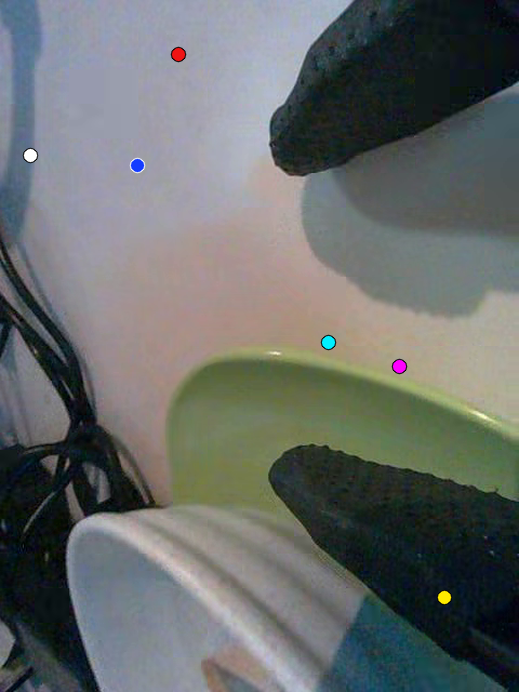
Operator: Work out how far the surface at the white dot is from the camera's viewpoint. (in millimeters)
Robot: In this image, the depth of the surface at the white dot is roughly 219 mm.
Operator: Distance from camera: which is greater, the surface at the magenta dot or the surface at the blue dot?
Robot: Between the surface at the magenta dot and the surface at the blue dot, the object deeper in the scene is the surface at the blue dot.
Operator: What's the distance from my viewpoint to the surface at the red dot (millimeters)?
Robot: Seen from the camera, the surface at the red dot lies at a depth of 133 mm.
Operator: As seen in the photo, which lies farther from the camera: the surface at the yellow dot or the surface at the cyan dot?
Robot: Looking at the surface at the yellow dot and the surface at the cyan dot, the one further back is the surface at the cyan dot.
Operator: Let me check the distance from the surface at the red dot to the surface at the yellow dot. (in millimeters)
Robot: From the surface at the red dot to the surface at the yellow dot it is 151 mm.
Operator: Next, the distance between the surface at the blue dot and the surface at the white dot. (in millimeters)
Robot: The real-world distance between the surface at the blue dot and the surface at the white dot is approximately 95 mm.
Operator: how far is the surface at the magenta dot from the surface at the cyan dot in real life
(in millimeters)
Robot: Taking depth into account, the surface at the cyan dot and the surface at the magenta dot are 21 mm apart.
